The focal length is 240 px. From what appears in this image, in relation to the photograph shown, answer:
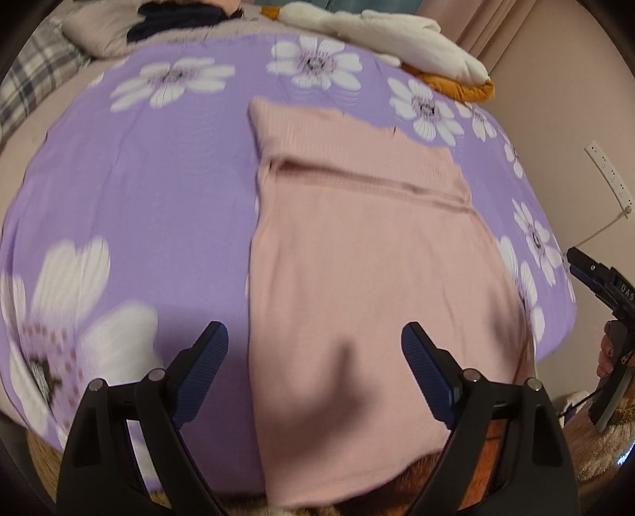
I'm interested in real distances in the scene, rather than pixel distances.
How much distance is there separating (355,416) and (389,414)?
0.097 feet

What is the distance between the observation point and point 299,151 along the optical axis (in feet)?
0.77

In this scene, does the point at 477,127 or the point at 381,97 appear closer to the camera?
the point at 381,97

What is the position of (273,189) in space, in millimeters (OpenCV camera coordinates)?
(-42, -67, 222)

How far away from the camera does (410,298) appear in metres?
0.21

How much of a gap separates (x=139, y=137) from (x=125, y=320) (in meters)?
0.23

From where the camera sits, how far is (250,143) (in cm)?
25.9

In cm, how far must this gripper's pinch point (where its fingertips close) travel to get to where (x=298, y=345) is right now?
4.1

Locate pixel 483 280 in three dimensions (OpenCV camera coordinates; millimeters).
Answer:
(220, 27, 271)

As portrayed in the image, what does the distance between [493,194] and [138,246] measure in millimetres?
624

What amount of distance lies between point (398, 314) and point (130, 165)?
30.8 cm

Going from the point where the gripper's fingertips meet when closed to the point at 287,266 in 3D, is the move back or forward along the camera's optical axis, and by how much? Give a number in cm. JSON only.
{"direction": "forward", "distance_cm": 5.9}

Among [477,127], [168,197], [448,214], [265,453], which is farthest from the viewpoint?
[477,127]

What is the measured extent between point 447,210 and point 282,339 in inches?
11.46

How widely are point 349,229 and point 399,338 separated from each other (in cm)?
11.0

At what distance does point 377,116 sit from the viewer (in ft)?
1.34

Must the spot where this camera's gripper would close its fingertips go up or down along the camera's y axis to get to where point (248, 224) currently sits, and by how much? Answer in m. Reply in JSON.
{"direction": "up", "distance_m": 0.065}

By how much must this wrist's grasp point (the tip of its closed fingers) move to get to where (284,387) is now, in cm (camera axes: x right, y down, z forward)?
(-2.2, 4.9, 1.3)

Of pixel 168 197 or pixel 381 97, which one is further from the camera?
pixel 381 97

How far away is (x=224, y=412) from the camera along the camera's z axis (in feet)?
0.41

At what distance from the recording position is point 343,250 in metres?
0.21

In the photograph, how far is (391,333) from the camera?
188 mm

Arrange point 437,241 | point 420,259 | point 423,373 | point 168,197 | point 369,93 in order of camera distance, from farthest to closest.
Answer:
point 369,93, point 437,241, point 420,259, point 168,197, point 423,373

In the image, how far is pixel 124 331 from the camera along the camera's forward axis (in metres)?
0.12

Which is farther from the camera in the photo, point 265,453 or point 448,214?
point 448,214

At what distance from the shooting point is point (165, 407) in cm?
5.4

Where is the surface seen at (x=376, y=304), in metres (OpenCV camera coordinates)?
(0.048, 0.037, 0.197)
